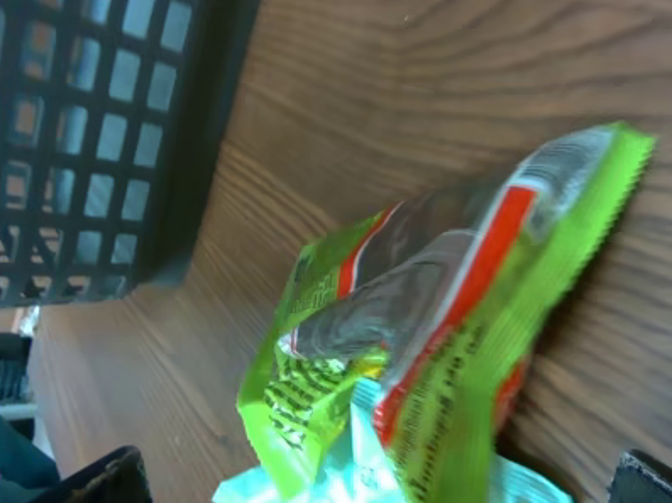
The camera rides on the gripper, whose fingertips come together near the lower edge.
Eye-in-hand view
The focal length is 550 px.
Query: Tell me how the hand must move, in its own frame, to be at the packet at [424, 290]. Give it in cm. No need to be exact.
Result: 1 centimeter right, 1 centimeter up and 6 centimeters forward, gripper frame.
